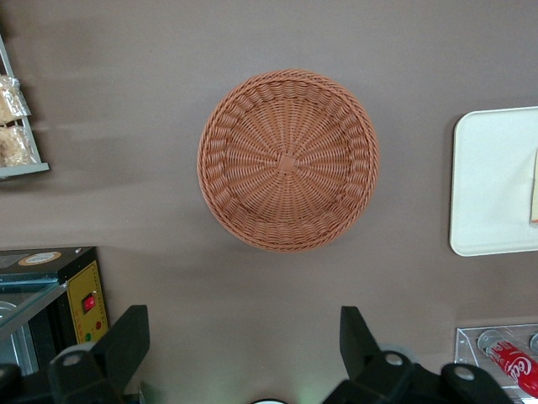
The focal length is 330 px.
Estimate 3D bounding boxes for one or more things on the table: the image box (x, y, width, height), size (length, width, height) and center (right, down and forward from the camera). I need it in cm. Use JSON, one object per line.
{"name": "round wicker basket", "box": [198, 70, 180, 182], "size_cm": [28.4, 28.2, 5.8], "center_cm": [3.2, -6.3, 55.2]}

